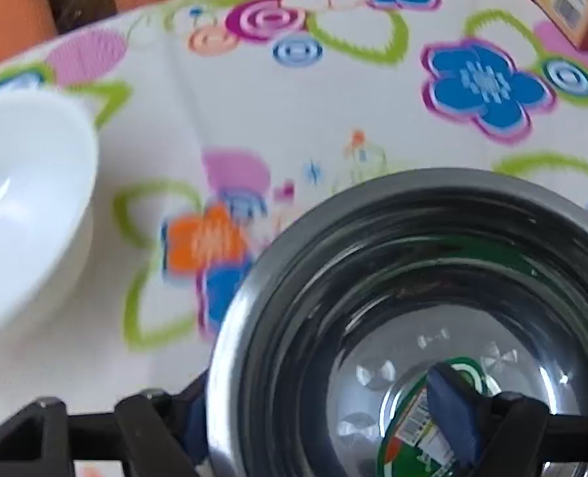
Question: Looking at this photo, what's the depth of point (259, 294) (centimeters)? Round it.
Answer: 12 cm

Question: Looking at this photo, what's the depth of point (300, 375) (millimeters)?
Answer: 134 mm

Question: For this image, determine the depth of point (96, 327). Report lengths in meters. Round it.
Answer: 0.17 m

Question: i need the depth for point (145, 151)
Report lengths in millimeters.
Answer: 217 mm

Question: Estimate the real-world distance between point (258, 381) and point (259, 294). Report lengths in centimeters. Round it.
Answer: 2 cm

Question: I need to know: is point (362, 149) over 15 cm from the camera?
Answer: yep

